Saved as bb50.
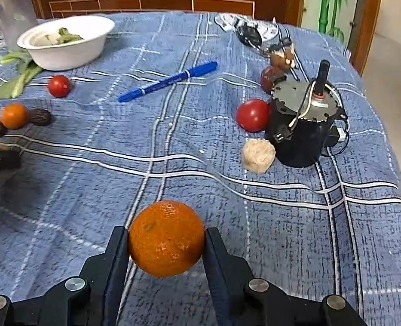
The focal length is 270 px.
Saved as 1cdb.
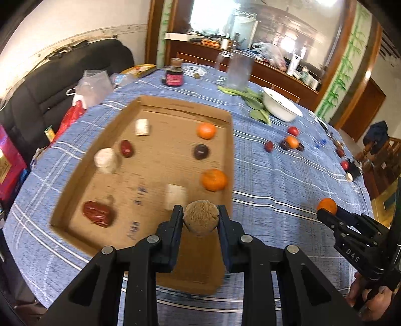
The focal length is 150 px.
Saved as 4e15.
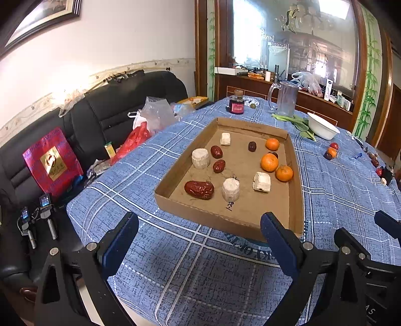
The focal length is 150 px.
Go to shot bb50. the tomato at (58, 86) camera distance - 28.2 cm
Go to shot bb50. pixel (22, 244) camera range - 16.1 cm
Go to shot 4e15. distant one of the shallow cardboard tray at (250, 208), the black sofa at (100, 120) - the black sofa
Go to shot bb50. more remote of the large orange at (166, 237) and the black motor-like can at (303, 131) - the black motor-like can
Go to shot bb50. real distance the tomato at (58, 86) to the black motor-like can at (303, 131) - 27.7 cm
